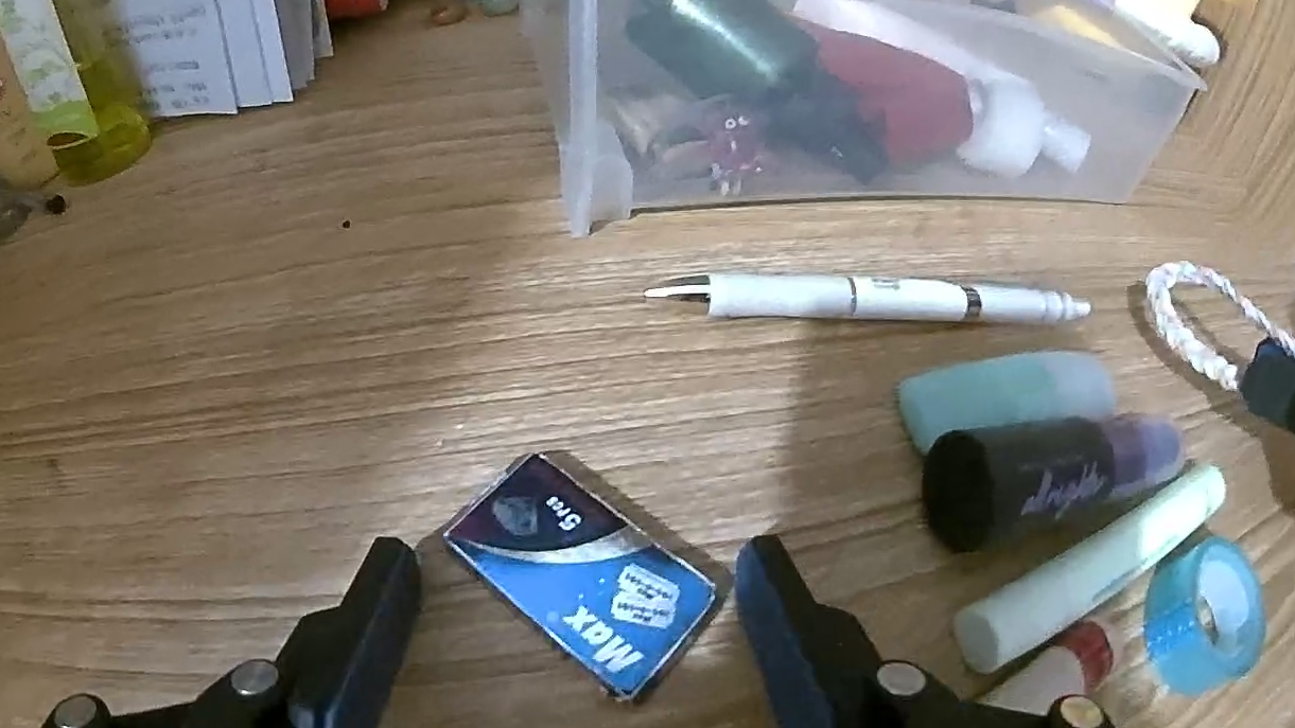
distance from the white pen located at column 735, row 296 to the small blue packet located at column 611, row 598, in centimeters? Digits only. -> 8.1
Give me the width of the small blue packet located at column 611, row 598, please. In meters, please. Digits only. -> 0.027
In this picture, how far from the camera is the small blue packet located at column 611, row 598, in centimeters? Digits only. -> 11.7
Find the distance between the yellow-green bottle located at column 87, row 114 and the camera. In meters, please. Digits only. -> 0.188
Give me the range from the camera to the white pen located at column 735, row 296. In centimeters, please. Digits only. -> 15.7
